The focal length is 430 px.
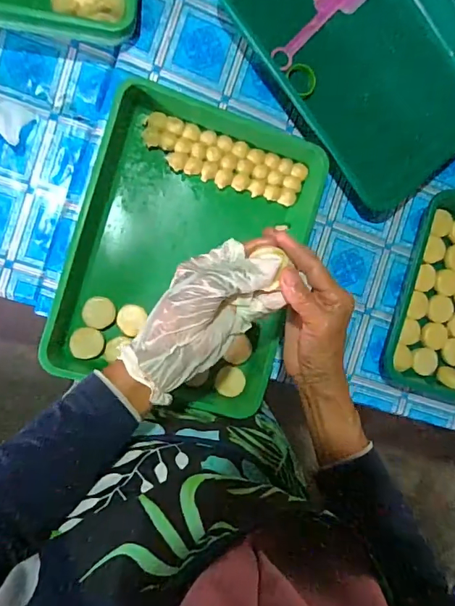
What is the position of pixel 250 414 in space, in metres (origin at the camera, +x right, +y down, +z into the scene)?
(0.029, 0.140, 0.538)

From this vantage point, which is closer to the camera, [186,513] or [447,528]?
[186,513]

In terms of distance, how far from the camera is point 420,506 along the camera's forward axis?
4.906 feet

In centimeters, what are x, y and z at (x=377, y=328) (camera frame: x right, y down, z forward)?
(21.3, 3.6, 60.7)

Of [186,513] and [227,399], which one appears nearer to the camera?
[186,513]

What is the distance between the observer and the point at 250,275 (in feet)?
1.230

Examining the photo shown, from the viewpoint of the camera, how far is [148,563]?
0.228 metres

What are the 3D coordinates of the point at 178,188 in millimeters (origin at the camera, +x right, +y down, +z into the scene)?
(-62, -146, 551)

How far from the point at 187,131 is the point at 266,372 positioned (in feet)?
1.044

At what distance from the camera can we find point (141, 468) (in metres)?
0.376

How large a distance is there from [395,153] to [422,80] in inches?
4.06

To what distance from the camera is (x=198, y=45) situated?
551mm

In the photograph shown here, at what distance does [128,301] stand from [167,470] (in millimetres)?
242

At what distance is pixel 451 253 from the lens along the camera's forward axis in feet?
1.998

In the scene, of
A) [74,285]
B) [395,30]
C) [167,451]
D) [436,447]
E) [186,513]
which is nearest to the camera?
[186,513]

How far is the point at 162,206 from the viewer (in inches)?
21.68

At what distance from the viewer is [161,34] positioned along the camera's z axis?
21.45 inches

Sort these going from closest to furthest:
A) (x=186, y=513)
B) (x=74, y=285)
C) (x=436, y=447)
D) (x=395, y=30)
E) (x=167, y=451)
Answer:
(x=186, y=513) < (x=167, y=451) < (x=74, y=285) < (x=395, y=30) < (x=436, y=447)

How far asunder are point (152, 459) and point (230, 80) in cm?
47.0

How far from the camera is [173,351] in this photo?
0.368 meters

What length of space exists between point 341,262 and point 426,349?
0.559 ft

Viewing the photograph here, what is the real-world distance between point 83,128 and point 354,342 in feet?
1.531

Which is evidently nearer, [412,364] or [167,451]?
[167,451]
